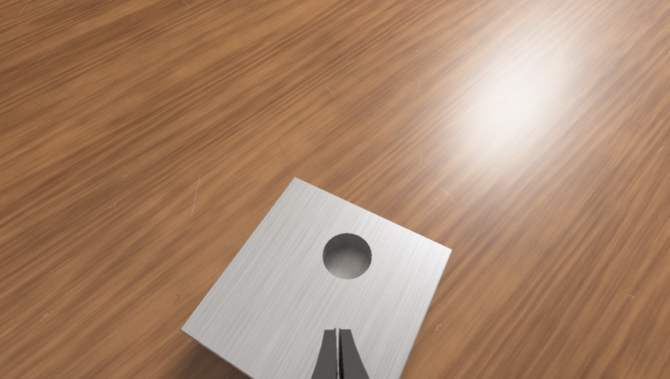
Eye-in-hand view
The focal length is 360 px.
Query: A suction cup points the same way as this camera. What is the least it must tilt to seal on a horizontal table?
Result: approx. 33°
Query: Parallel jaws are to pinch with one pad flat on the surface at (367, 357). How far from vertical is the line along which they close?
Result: approx. 0°
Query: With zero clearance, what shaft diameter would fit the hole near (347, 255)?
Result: approx. 0.02 meters
